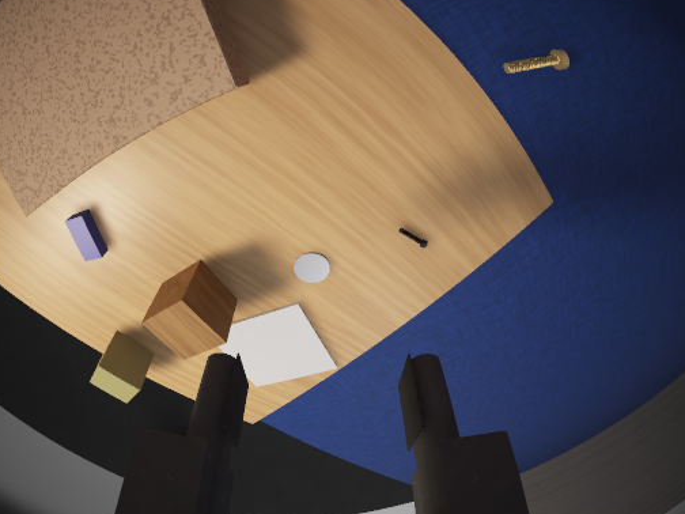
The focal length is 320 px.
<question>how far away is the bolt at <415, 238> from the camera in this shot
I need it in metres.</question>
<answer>Somewhere near 0.182 m.</answer>
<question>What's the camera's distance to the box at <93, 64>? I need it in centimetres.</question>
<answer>The depth is 9.1 cm.</answer>
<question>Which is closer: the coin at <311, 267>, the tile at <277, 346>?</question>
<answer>The coin is closer to the camera.</answer>
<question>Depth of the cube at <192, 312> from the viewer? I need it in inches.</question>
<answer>The depth is 6.2 in.</answer>
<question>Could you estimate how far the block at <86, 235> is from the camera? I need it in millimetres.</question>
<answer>Its depth is about 154 mm.</answer>
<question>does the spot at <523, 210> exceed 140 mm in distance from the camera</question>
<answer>yes</answer>
